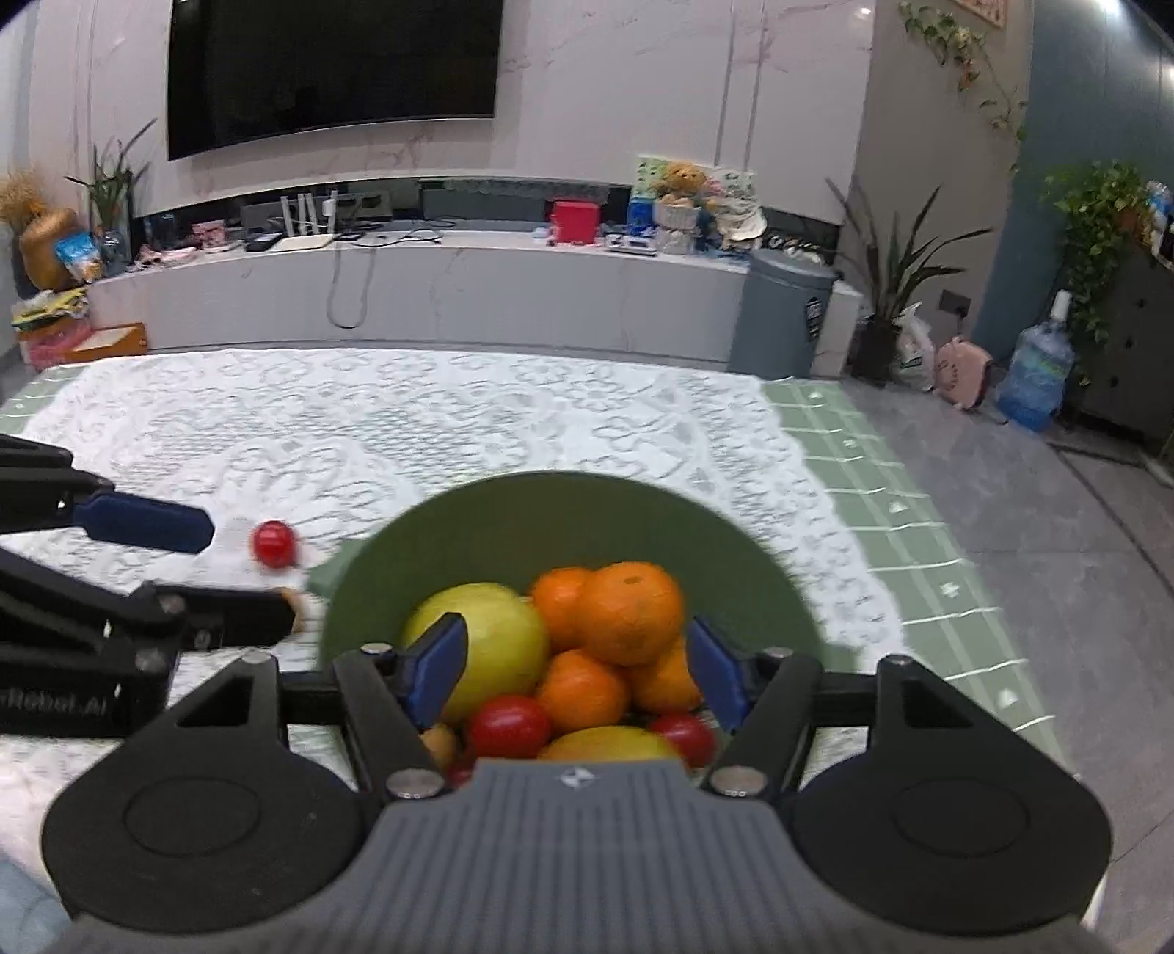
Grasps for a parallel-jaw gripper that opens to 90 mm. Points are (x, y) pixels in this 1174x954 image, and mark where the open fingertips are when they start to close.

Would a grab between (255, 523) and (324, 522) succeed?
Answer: No

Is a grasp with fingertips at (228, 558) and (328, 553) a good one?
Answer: Yes

